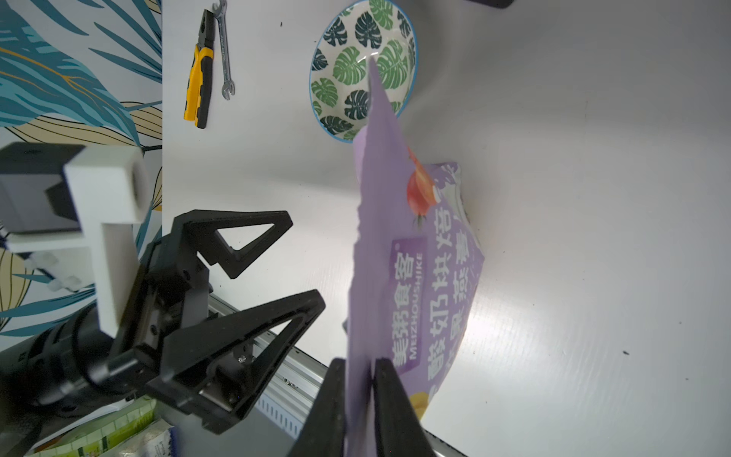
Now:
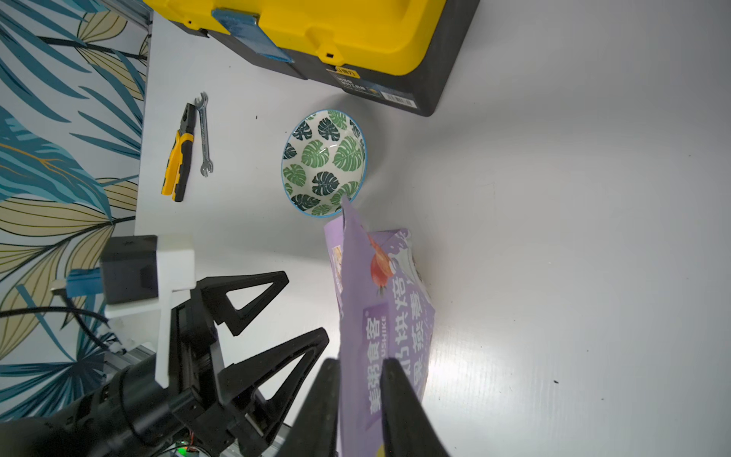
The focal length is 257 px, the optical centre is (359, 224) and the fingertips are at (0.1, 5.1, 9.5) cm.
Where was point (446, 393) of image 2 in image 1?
[483, 348]
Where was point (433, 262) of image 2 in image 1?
[485, 203]
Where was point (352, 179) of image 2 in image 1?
[394, 99]
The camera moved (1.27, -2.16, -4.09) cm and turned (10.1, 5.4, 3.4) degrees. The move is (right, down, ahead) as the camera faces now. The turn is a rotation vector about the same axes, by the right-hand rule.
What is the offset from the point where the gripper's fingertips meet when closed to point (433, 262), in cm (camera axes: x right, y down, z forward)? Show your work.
In image 1: (485, 203)
Lens distortion: small
With the camera's turn undone = (485, 203) rotated by (-10.1, -5.4, -3.4) degrees = (456, 242)
Disparity in x = 456 - 433 = 23 px
Pixels from centre = 456 - 359 = 97 px
Depth = (focal length * move right - pixels from centre * move ahead) / disparity = (257 * 1.27 - 97 * (-4.09)) / 23 = (326.39 - (-396.73)) / 23 = 723.12 / 23 = 31.4 cm
Right of the camera ≈ 9.1 cm
Down from the camera ≈ 4.3 cm
From the fingertips = (right, down, depth) - fingertips = (9.1, 4.3, 31.4) - (0.1, 5.1, 9.5) = (9.0, -0.8, 21.9) cm
Between the fingers? no
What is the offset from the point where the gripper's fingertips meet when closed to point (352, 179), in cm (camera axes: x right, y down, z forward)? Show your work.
In image 1: (394, 99)
Lens distortion: small, but non-square pixels can throw off triangulation
Estimated depth ≈ 34.3 cm
Right of the camera ≈ -0.9 cm
Down from the camera ≈ -5.6 cm
From the fingertips = (right, down, depth) - fingertips = (-0.9, -5.6, 34.3) - (0.1, 5.1, 9.5) = (-1.0, -10.7, 24.8) cm
Between the fingers? no
